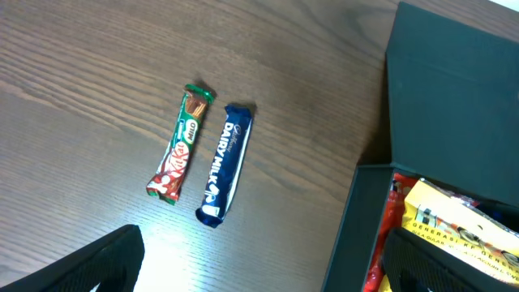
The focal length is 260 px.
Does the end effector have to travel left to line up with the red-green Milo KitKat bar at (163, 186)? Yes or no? yes
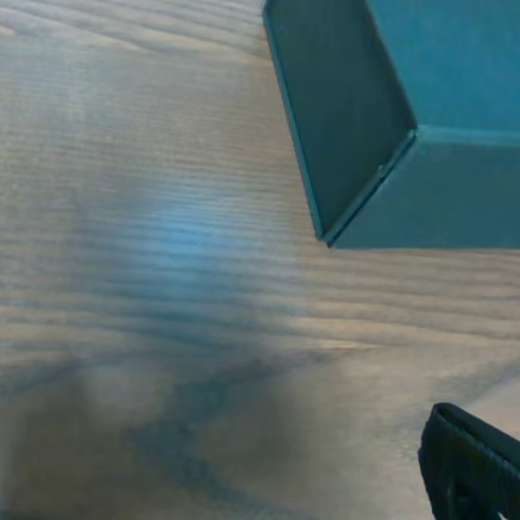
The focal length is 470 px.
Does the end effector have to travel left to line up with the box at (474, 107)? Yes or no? no
